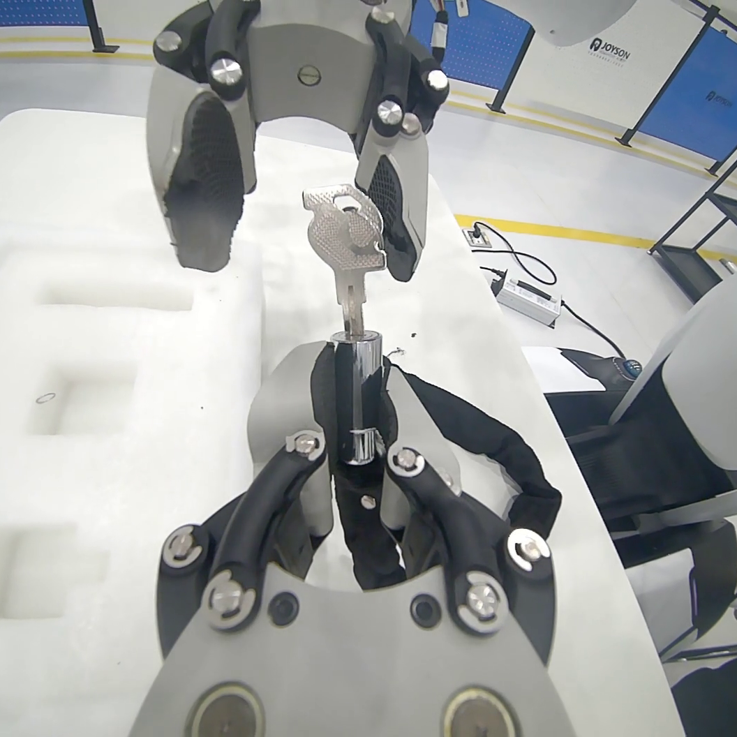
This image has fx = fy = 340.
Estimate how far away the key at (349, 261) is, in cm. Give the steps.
True size ≈ 4.6 cm
Endpoints: (338, 185), (360, 334)
Size in the image = √((360 − 338)² + (334 − 185)²) = 151 px
Depth = focal length × true size ÷ size in the image = 340 × 4.6 ÷ 151 = 10.4 cm
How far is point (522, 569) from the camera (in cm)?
6.5
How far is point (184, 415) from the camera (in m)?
0.20
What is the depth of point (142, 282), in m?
0.25
